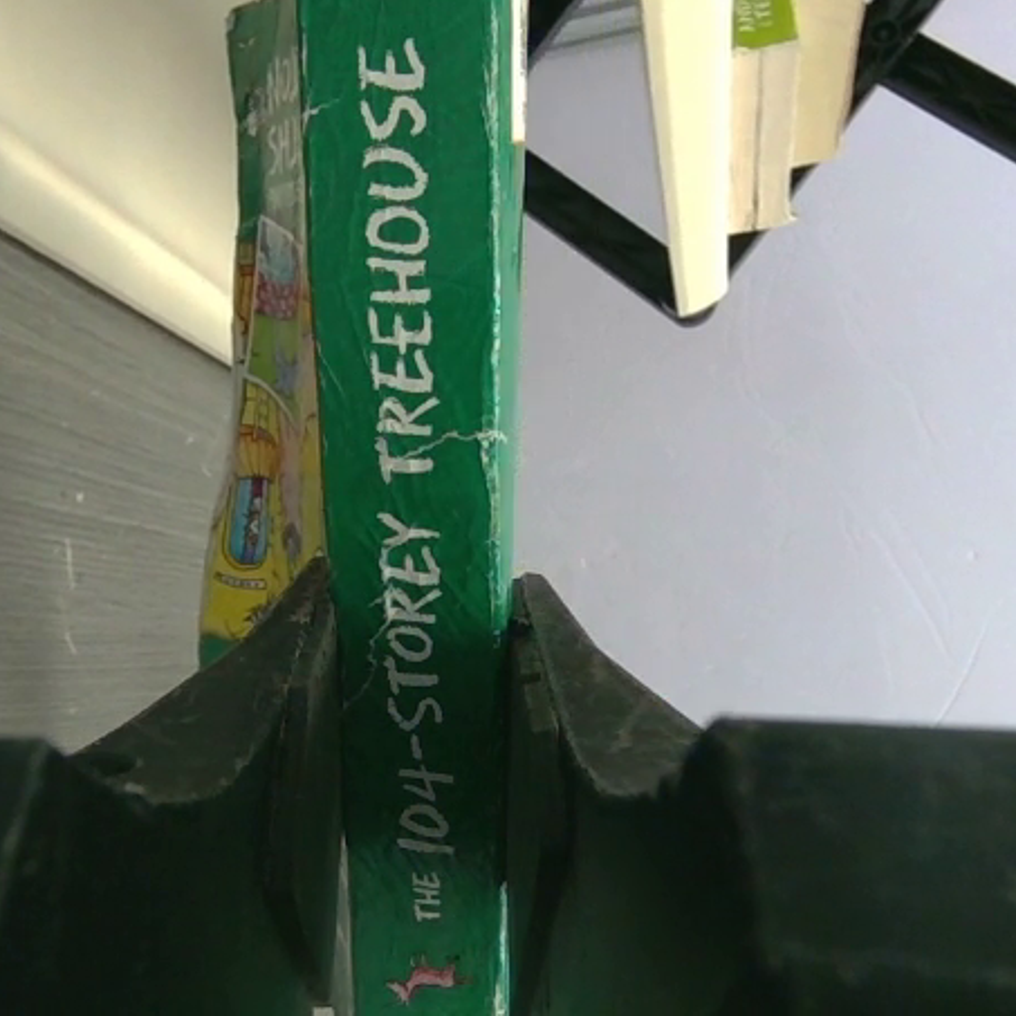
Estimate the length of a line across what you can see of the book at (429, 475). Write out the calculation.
Actual span ≈ 2.1 cm
Edges: (324, 480), (512, 472)
Span in pixels = √((512 − 324)² + (480 − 472)²) = 188 px
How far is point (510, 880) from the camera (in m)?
0.116
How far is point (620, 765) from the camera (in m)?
0.075
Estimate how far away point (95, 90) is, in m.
0.327
